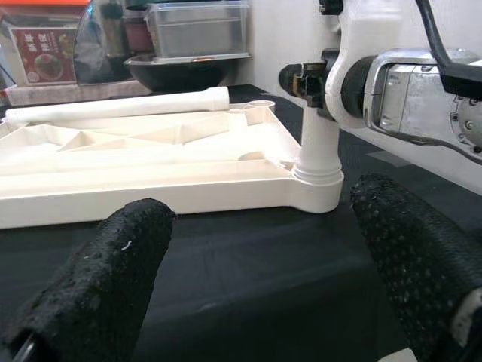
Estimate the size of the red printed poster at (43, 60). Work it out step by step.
Real span ~ 18.2 cm
Edge pixels: (43, 28), (43, 84)
Span in the image = 84 - 28 = 56 px
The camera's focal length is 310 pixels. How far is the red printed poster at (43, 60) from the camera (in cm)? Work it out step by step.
Distance = focal length * real span / span in the image = 310 * 18.2 / 56 = 100.8 cm
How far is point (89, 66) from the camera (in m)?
1.073
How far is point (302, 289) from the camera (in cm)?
23.3
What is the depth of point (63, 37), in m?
1.029
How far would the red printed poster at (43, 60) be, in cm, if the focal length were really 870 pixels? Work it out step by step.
Distance = focal length * real span / span in the image = 870 * 18.2 / 56 = 282.8 cm
